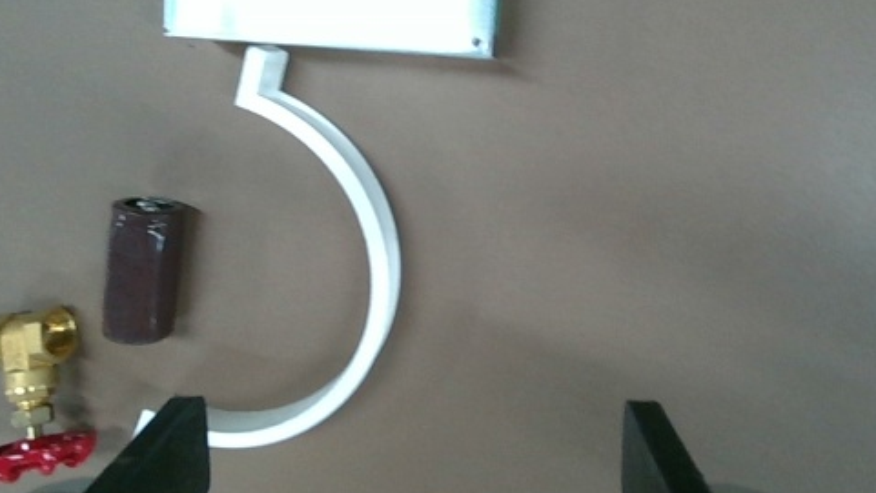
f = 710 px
Input: Is the statement 'the red handle is to the left of the gripper, as the camera sees it' false or true?
A) true B) false
Output: A) true
Input: If someone pokes the left side of the white curved strip from the camera's perspective, does it slide farther or closer with respect to the red handle?
A) farther B) closer
Output: A) farther
Input: To crop away whatever lies beyond the electrolytic capacitor, on the side opposite the white curved strip, which edge of the image would you trim, left or right?
A) left B) right
Output: A) left
Input: Relative to the gripper, which way, left or right in the camera view, is the electrolytic capacitor's sideways misalignment?
A) right B) left
Output: B) left
